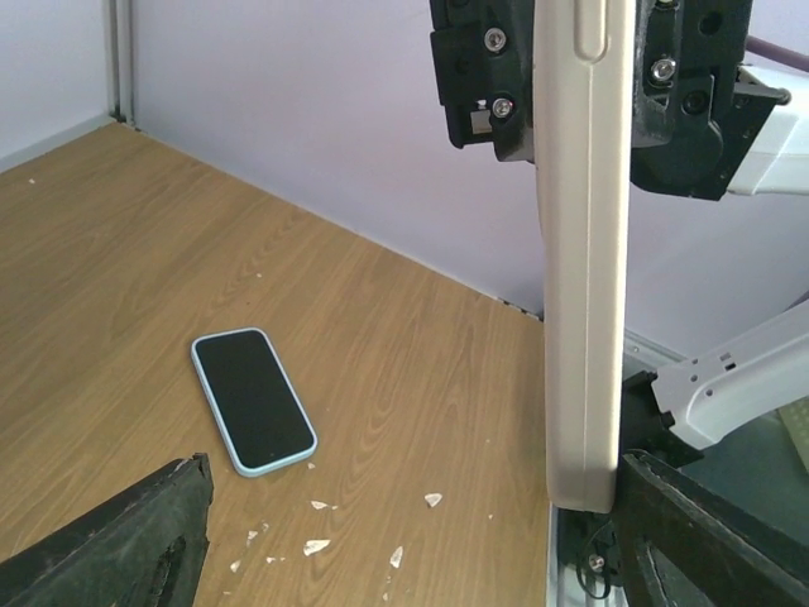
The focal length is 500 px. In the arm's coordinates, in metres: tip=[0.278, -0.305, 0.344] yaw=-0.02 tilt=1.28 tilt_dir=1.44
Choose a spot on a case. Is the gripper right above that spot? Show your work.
Case: pixel (584, 278)
Where the gripper would land: below the picture
Gap right in the picture: about 0.014 m
Gap up in the picture: about 0.013 m
Picture right, in the arm's axes = (cos(yaw), sin(yaw)) = (cos(-0.02), sin(-0.02)) = (1.000, -0.020)
Picture up, in the arm's axes = (-sin(yaw), cos(yaw)) = (0.020, 1.000)
Move = gap right * picture right + gap up * picture up = 0.014 * (1.000, -0.020) + 0.013 * (0.020, 1.000) = (0.014, 0.013) m
Target = tip + move = (0.278, -0.305) + (0.014, 0.013) = (0.292, -0.292) m
Length of the move = sqrt(0.014^2 + 0.013^2) = 0.019 m
Lined up (within 0.02 m)? 0.019 < 0.02, so yes
